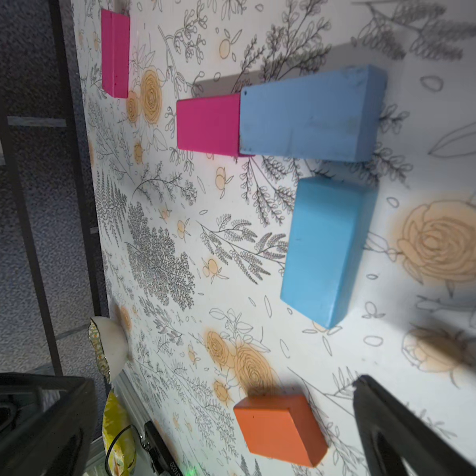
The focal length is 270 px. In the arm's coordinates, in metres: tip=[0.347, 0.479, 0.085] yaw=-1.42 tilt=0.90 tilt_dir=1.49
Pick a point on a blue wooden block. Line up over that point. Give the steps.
Blue wooden block: at (312, 116)
Going straight down, the gripper lands at: (330, 321)
Error right in the picture ≈ -0.009 m
Error up in the picture ≈ 0.090 m
Picture right, in the arm's axes = (cos(yaw), sin(yaw)) = (cos(-1.42), sin(-1.42)) = (0.150, -0.989)
Picture up, in the arm's axes = (-sin(yaw), cos(yaw)) = (0.989, 0.150)
Move = error right * picture right + error up * picture up = -0.009 * (0.150, -0.989) + 0.090 * (0.989, 0.150) = (0.088, 0.022) m
Goal = tip + move = (0.347, 0.479) + (0.088, 0.022) = (0.435, 0.501) m
Length of the move = sqrt(0.088^2 + 0.022^2) = 0.091 m
Already lined up (within 0.02 m)? 0.091 >= 0.02, so no
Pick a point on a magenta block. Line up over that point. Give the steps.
Magenta block: at (207, 116)
Going straight down, the gripper lands at: (330, 321)
Error right in the picture ≈ -0.077 m
Error up in the picture ≈ 0.097 m
Picture right, in the arm's axes = (cos(yaw), sin(yaw)) = (cos(-1.42), sin(-1.42)) = (0.150, -0.989)
Picture up, in the arm's axes = (-sin(yaw), cos(yaw)) = (0.989, 0.150)
Move = error right * picture right + error up * picture up = -0.077 * (0.150, -0.989) + 0.097 * (0.989, 0.150) = (0.084, 0.091) m
Goal = tip + move = (0.347, 0.479) + (0.084, 0.091) = (0.431, 0.570) m
Length of the move = sqrt(0.084^2 + 0.091^2) = 0.124 m
Already lined up (within 0.02 m)? 0.124 >= 0.02, so no
